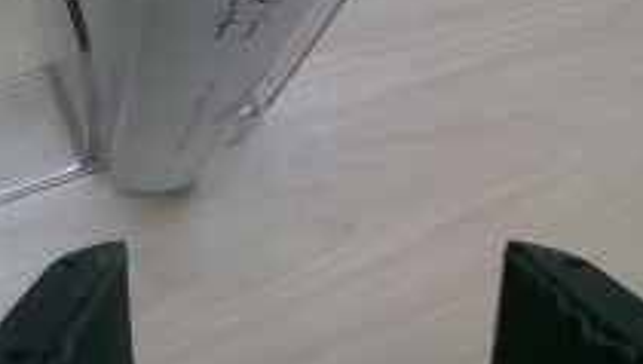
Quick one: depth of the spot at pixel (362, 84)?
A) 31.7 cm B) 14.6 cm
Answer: A) 31.7 cm
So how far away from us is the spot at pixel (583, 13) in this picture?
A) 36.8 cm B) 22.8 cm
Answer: A) 36.8 cm
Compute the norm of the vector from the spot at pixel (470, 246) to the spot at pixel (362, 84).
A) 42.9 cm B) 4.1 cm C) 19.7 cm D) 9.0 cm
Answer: D) 9.0 cm
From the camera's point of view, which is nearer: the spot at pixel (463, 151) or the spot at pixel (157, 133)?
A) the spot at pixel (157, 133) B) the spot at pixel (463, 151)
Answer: A) the spot at pixel (157, 133)
